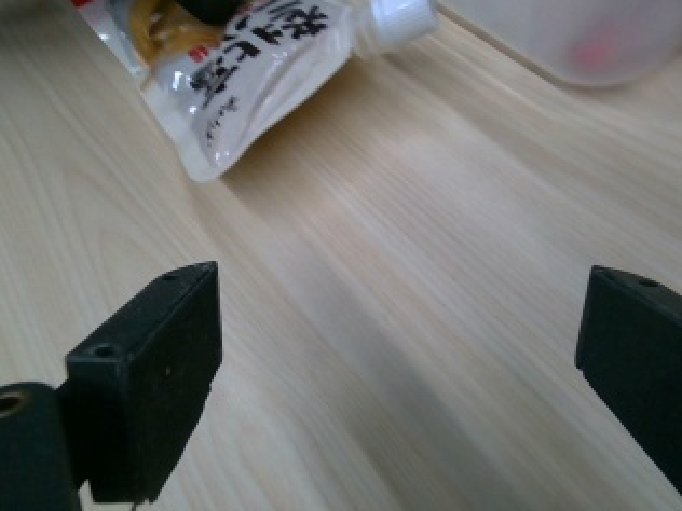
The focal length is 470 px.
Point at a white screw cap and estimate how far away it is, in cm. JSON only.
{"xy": [406, 20], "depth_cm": 15.2}
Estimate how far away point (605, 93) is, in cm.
15.6
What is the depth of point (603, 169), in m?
0.14
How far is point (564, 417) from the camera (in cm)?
11.9
